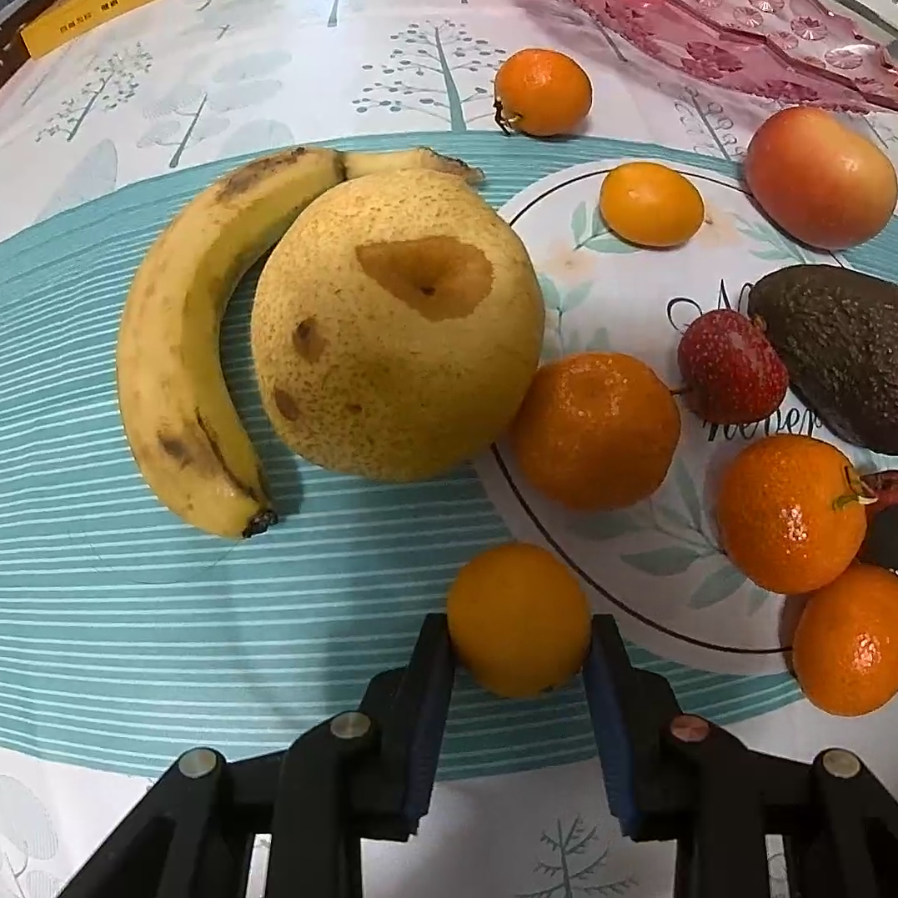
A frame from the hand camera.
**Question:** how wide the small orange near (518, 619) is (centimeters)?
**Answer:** 3.1

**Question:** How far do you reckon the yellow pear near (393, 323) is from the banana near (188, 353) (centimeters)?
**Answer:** 6.6

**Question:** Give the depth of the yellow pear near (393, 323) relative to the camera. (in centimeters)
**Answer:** 8.8

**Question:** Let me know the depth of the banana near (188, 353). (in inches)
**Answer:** 4.3

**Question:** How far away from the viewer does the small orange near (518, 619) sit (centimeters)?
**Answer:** 10.5

